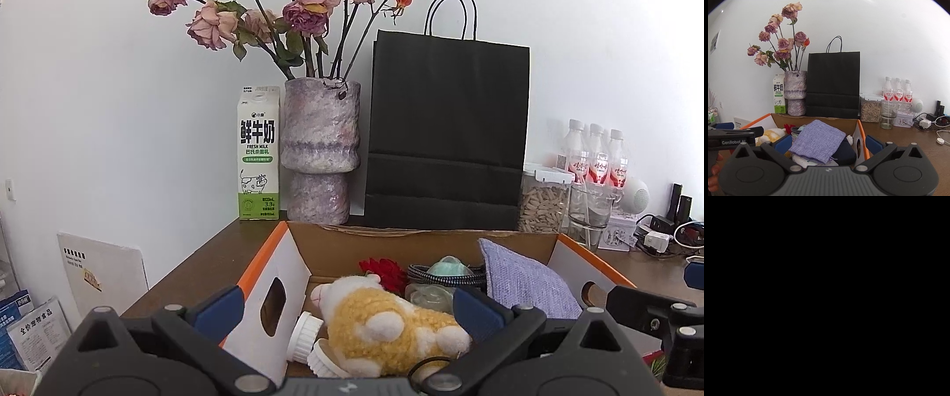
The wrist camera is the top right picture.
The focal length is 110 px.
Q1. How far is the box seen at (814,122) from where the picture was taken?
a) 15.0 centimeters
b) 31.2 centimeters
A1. b

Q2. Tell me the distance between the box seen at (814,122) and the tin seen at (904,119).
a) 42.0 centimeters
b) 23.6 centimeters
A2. a

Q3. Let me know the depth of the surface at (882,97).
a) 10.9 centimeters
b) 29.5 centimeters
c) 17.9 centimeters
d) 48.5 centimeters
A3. d

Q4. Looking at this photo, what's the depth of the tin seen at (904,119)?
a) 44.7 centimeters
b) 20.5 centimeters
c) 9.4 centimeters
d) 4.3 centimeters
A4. a

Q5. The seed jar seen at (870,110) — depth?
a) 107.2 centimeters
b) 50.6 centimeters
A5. b

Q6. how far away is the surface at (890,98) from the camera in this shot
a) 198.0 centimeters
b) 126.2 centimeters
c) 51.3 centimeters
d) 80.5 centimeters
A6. c

